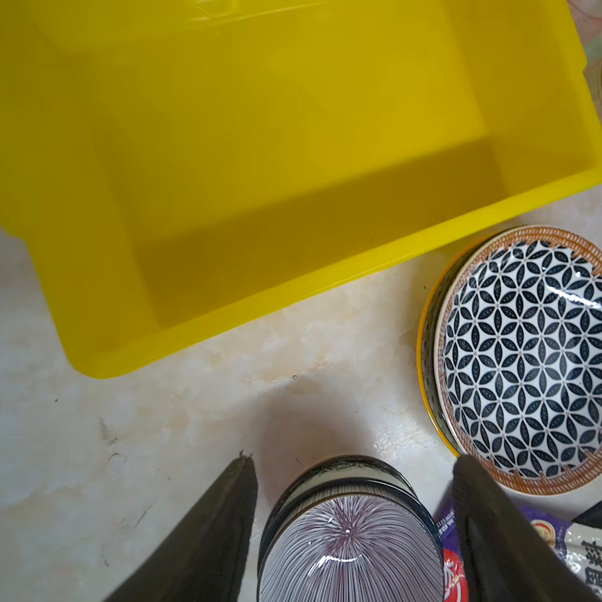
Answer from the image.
If the wrist turned the camera away from the plate at (541, 341), would it be turning left or right?
[a] right
[b] left
Answer:
b
Which side should I shove the plate at (541, 341) from, left or right, so it slides out of the frame across the closer side edge?
[a] right
[b] left
Answer:
b
